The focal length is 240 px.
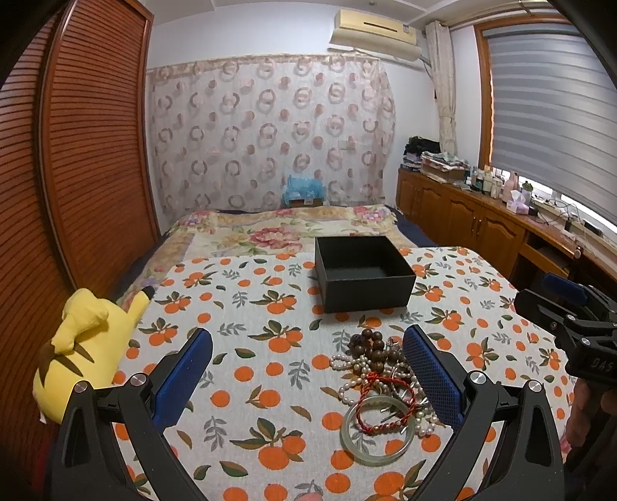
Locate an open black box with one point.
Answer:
(364, 272)

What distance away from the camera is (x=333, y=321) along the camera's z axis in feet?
1.012

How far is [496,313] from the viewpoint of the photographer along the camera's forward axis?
0.985 ft

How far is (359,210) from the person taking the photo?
1.558 metres

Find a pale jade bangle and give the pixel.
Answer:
(378,432)

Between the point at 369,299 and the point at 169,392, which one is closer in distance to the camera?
the point at 169,392

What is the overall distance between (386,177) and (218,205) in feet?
5.509

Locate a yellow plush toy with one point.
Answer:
[83, 343]

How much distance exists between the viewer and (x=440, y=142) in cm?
181.2

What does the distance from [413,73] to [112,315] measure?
2888mm

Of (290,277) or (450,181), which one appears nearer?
(290,277)

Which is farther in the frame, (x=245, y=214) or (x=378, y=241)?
(x=245, y=214)

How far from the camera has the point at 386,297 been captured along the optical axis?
1.036ft

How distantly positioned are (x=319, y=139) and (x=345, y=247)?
6.250 feet

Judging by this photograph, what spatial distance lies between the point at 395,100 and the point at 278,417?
254.0 cm

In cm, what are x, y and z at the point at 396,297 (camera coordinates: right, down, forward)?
(12.5, 5.0, 31.9)

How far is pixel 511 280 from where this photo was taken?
1058 mm

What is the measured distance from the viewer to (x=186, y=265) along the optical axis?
1.389 ft

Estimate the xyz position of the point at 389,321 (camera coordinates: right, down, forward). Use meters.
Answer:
(0.111, 0.081, 0.306)

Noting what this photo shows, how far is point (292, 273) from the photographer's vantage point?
0.405 m

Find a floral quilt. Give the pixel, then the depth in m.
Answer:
(278,231), 1.295 m
